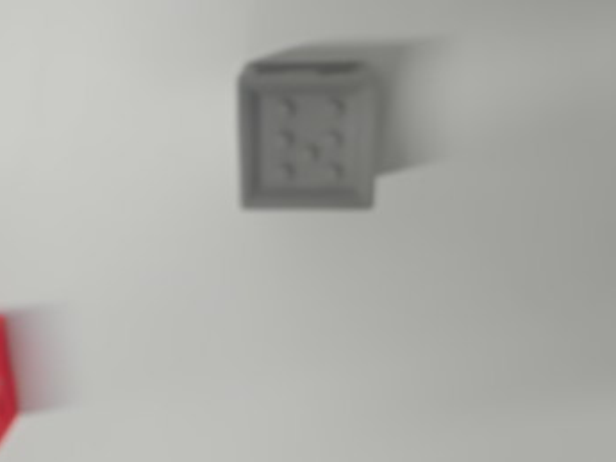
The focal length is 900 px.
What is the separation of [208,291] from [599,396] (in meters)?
0.198

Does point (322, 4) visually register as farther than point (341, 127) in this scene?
Yes

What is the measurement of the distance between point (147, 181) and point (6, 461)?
0.164 m

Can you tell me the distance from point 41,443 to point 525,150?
0.276m

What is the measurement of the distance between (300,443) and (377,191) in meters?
0.134

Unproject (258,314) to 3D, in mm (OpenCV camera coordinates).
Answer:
(-24, 40, 434)

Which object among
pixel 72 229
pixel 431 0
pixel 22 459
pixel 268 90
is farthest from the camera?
pixel 22 459

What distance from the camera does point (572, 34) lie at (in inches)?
15.78

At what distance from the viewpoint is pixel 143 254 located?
42.6 centimetres

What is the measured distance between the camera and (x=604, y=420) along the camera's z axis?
0.450 metres

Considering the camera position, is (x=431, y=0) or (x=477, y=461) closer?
(x=431, y=0)

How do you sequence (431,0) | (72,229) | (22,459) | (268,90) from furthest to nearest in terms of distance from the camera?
(22,459), (72,229), (431,0), (268,90)

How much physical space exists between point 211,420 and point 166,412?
2.2cm

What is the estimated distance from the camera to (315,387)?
1.457 ft

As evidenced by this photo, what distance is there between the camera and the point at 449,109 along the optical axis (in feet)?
1.341

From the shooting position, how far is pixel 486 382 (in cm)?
44.4

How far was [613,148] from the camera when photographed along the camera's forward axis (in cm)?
41.4

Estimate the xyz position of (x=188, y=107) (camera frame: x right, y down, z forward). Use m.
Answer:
(-0.054, -0.056, 0.408)

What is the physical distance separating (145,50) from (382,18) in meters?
0.106

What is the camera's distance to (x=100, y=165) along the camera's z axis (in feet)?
1.359

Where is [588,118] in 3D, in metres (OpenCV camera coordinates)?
(0.126, -0.051, 0.410)

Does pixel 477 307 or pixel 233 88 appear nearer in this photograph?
pixel 233 88

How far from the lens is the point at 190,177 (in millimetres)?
416
